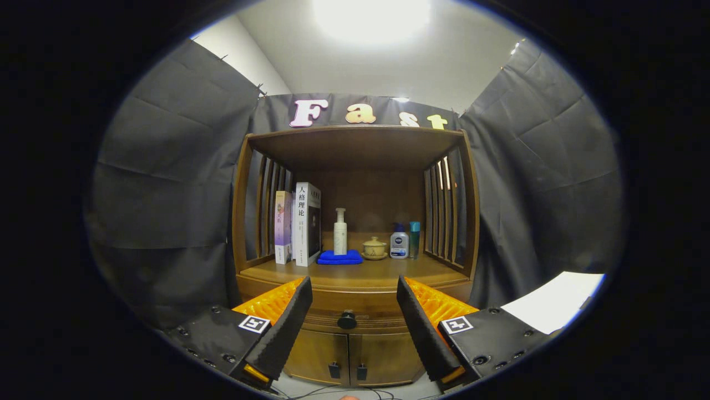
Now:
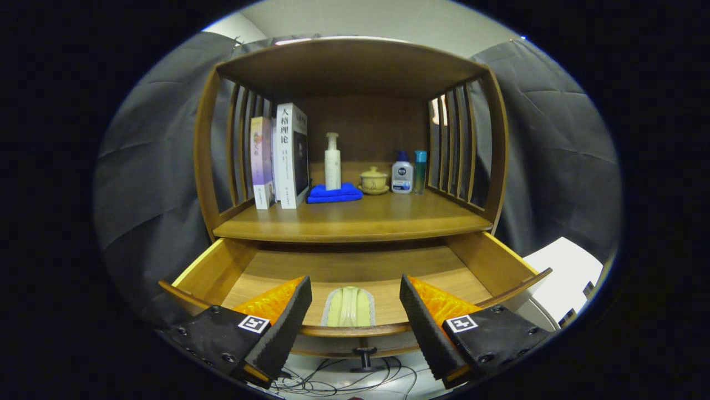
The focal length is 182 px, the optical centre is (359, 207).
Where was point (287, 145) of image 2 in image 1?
[303, 218]
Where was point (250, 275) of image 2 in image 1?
hidden
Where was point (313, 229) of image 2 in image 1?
[321, 281]
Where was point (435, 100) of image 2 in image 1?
[428, 170]
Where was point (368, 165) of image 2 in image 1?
[370, 235]
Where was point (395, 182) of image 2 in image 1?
[392, 249]
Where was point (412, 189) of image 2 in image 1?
[408, 255]
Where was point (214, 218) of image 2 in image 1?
[242, 264]
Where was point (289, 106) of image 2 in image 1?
[306, 185]
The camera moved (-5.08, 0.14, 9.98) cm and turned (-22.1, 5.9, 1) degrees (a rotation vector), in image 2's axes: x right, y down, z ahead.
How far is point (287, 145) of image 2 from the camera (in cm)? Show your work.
Same point in image 1: (303, 218)
Lens distortion: too large to triangulate
Depth by eye ≈ 33.5 cm
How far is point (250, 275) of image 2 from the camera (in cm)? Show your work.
Same point in image 1: hidden, so can't triangulate
Depth by eye ≈ 29.6 cm
